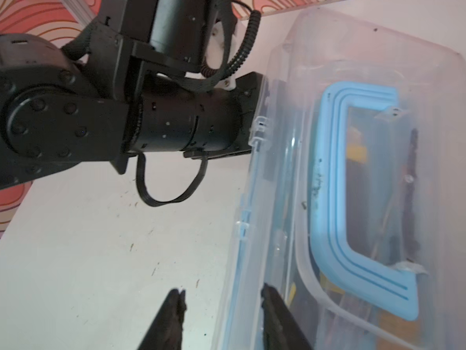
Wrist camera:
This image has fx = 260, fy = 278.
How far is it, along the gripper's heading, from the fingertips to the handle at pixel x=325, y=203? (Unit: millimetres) 86 millimetres
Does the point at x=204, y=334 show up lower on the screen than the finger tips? yes
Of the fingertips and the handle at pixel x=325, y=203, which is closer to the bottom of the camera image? the fingertips
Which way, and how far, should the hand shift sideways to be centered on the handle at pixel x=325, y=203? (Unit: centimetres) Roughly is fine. right by 8 centimetres
